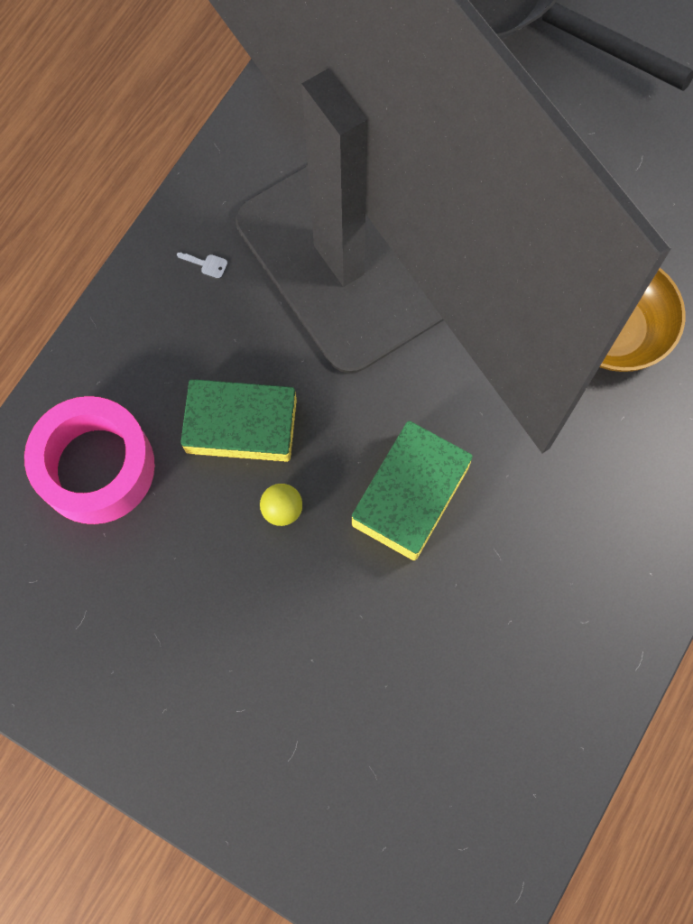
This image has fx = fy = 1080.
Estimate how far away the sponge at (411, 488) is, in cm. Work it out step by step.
Actual size: about 11.1 cm
Endpoints: (381, 541), (440, 438)
Apparent size = sqrt((440 - 381)^2 + (541 - 438)^2) = 119 px
Distance from the camera = focal length * actual size / apparent size = 1080 * 11.1 / 119 = 100.7 cm
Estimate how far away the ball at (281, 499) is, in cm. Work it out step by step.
Actual size: about 3.8 cm
Endpoints: (281, 484), (281, 525)
Apparent size = 525 - 484 = 41 px
Distance from the camera = focal length * actual size / apparent size = 1080 * 3.8 / 41 = 100.1 cm
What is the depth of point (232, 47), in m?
2.25
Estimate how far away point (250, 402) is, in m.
1.03
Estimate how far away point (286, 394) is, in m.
1.03
